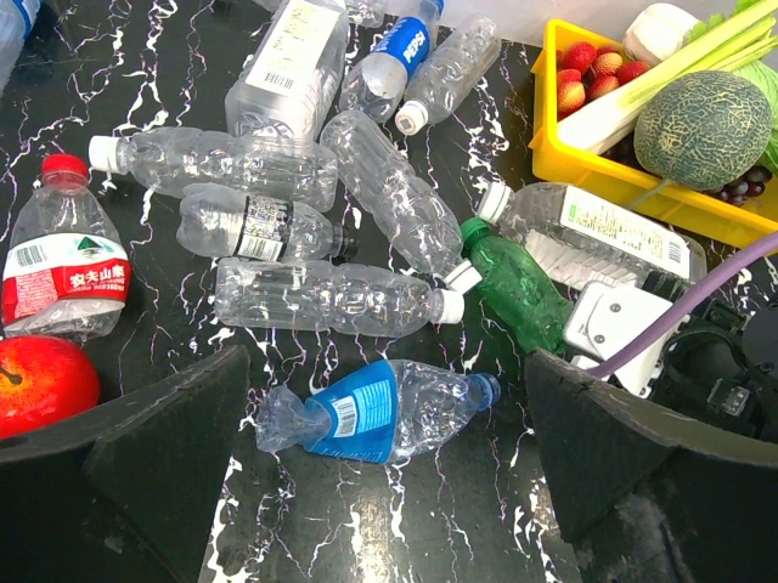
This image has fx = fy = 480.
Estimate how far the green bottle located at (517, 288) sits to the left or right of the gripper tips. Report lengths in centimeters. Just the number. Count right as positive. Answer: 11.8
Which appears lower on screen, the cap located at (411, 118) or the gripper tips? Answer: The gripper tips
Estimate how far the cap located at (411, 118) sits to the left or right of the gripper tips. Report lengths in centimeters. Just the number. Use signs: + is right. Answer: 2.2
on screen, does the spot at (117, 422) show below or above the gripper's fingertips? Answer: Below
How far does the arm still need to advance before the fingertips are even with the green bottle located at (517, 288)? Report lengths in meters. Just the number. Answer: 0.210
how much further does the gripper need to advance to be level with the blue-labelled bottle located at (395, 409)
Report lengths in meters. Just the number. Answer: 0.087
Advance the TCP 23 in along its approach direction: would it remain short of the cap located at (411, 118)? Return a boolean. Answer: False
